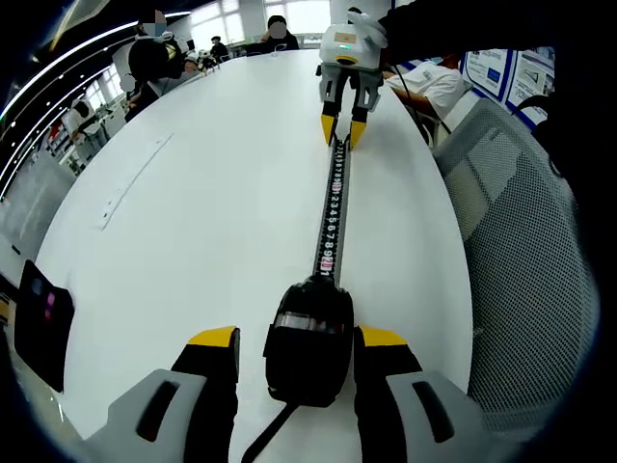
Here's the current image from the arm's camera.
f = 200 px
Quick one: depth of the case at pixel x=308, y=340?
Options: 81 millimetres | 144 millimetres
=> 81 millimetres
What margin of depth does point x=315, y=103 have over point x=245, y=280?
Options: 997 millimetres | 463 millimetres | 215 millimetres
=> 215 millimetres
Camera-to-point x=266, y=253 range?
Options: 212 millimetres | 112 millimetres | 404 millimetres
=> 212 millimetres
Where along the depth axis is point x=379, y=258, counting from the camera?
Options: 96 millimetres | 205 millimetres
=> 205 millimetres
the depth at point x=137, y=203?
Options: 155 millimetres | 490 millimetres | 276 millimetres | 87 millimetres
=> 276 millimetres
